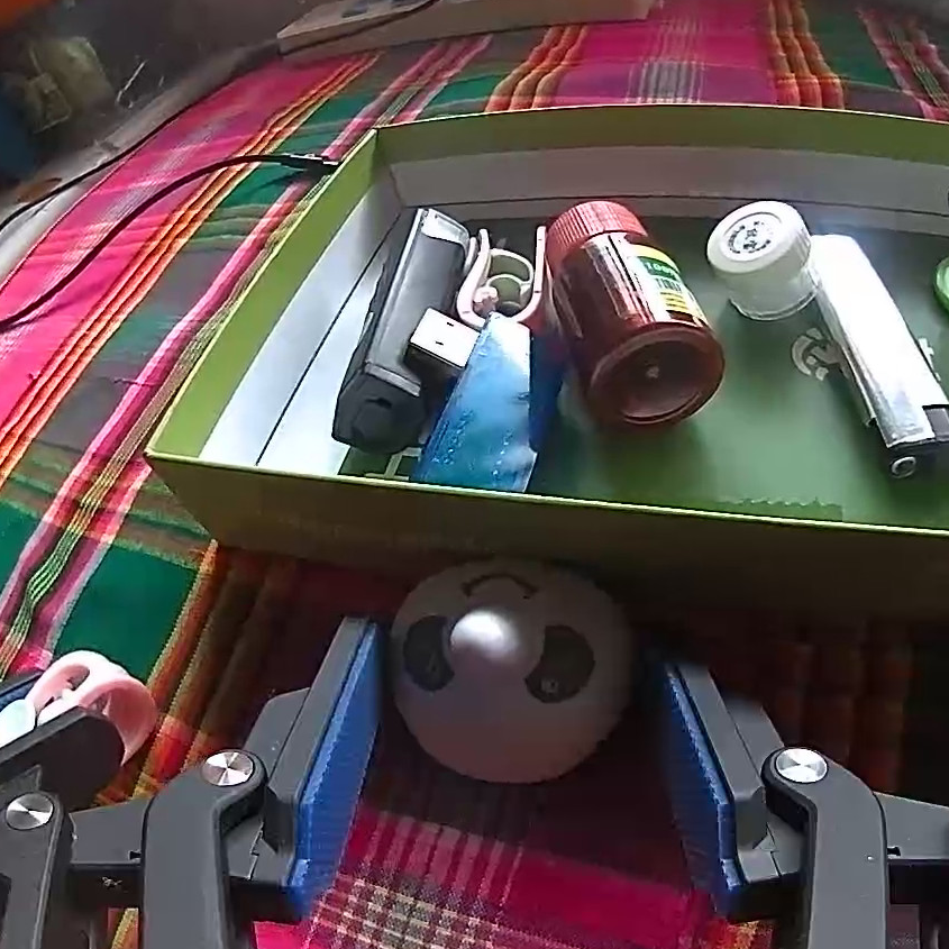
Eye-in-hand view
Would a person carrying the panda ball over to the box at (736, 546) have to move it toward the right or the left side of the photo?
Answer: right
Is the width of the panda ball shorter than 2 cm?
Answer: nope
